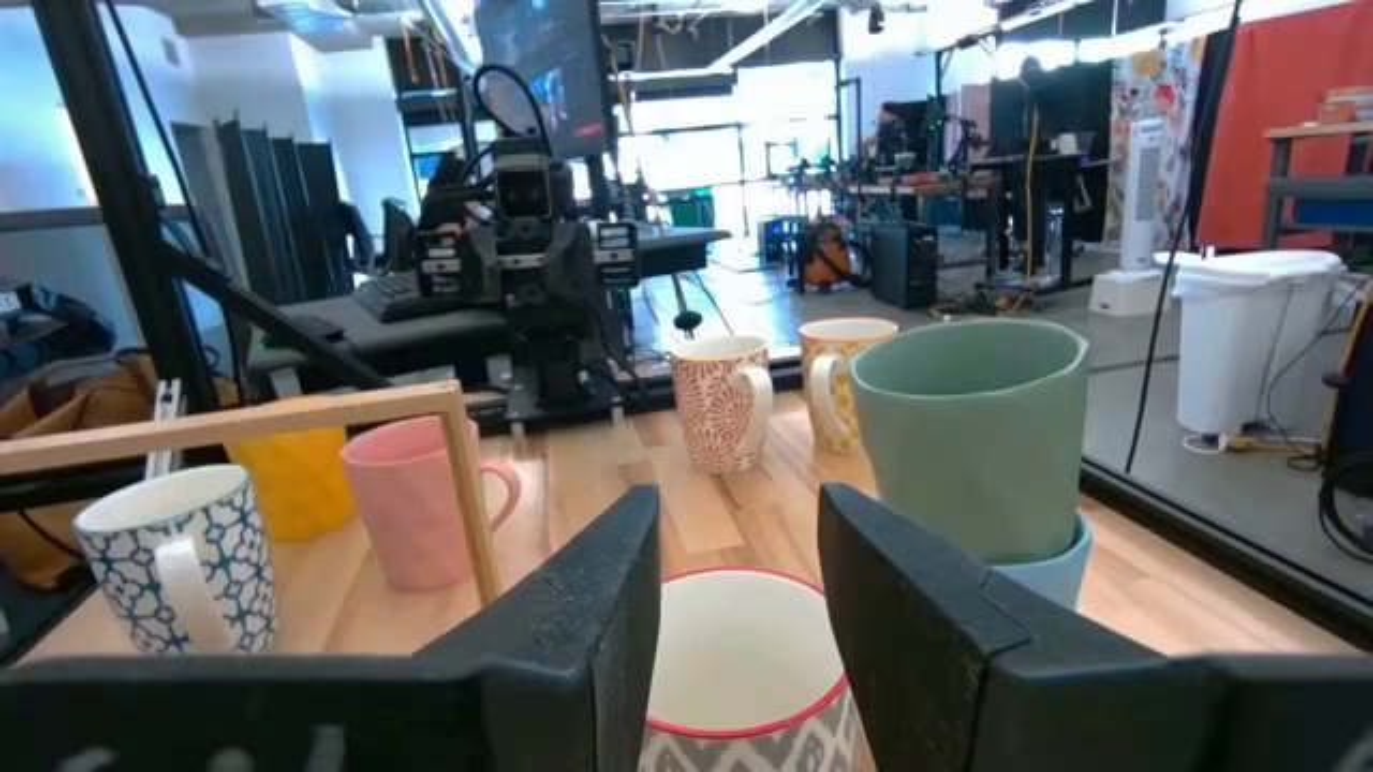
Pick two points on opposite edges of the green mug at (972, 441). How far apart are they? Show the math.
Physical span ≈ 7.9 cm
Opposite edges: (865, 441), (1082, 441)
Span in the image = 1082 − 865 = 217 px
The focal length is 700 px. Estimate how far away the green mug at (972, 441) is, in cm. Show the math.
Depth = focal length × physical span / span in the image = 700 × 7.9 / 217 = 25.5 cm
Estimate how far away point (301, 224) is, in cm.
450.8
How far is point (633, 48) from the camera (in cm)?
474.8
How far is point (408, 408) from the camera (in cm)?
31.0
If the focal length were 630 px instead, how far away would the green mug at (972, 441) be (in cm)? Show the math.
Depth = focal length × physical span / span in the image = 630 × 7.9 / 217 = 22.9 cm
